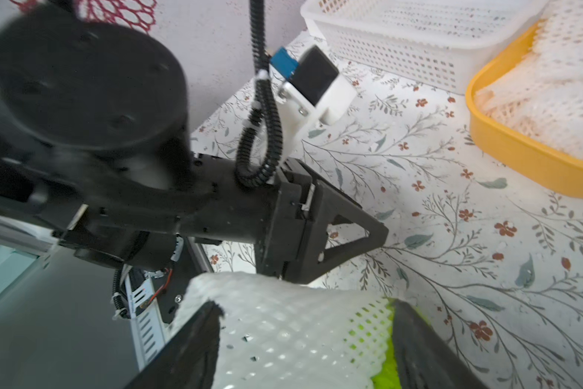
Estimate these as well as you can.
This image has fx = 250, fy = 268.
What distance lies between the yellow tub at [575, 177] and the tips of the gripper, in cm? Reply in plain English. 27.2 centimeters away.
